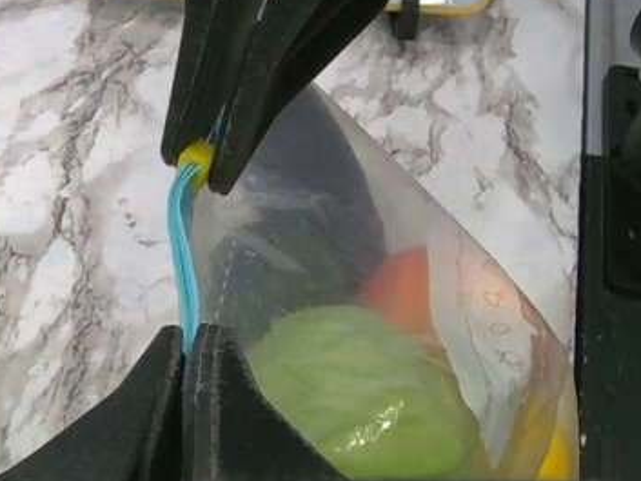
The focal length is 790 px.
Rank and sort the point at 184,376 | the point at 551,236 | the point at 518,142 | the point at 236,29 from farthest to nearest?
the point at 518,142 → the point at 551,236 → the point at 236,29 → the point at 184,376

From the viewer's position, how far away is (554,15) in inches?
24.97

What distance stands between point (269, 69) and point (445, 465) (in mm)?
112

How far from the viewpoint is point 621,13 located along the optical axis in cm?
64.0

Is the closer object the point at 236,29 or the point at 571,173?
the point at 236,29

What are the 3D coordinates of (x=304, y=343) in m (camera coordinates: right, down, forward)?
(-0.005, 0.028, 0.213)

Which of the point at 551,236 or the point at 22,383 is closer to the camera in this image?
the point at 22,383

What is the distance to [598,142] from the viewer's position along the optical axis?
0.55m

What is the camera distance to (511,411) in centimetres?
25.9

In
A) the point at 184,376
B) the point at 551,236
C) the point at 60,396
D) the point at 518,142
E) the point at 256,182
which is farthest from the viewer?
the point at 518,142

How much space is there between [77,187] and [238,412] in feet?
1.34

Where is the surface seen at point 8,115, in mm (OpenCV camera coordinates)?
(-211, -85, 512)

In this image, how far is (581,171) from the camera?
53.5cm

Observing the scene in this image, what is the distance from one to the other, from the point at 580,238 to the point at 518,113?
4.27 inches

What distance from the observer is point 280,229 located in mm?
235

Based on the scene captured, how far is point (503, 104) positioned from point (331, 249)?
1.171ft

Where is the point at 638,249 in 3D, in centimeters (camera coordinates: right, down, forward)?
(18.5, 0.6, 48.6)

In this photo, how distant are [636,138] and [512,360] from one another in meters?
0.29

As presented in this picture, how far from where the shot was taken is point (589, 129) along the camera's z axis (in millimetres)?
556

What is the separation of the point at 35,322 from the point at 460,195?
271mm

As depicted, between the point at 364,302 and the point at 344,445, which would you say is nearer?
the point at 344,445

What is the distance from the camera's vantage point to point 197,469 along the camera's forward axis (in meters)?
0.08

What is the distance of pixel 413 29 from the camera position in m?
0.58
